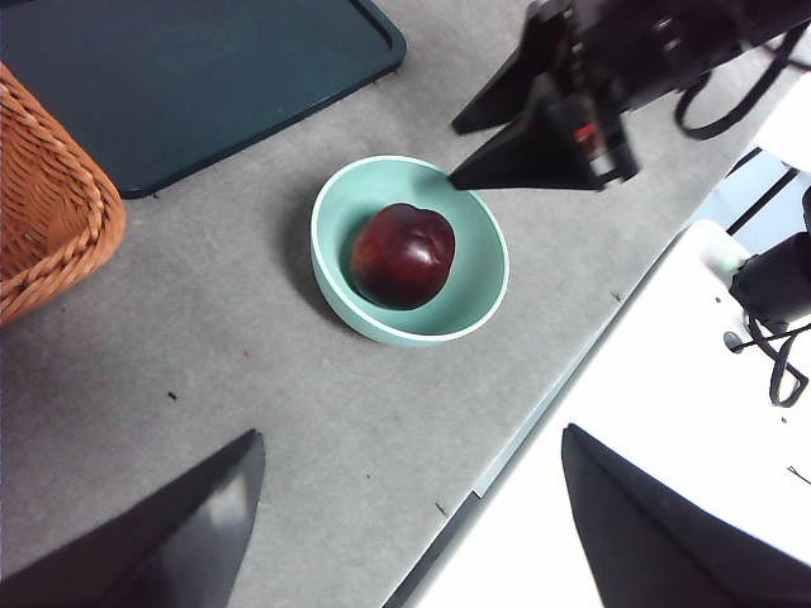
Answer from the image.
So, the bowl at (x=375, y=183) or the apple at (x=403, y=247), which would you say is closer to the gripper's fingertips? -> The apple.
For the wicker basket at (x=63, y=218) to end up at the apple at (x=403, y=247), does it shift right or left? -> Right.
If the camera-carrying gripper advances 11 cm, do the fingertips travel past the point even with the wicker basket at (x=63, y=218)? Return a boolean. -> False
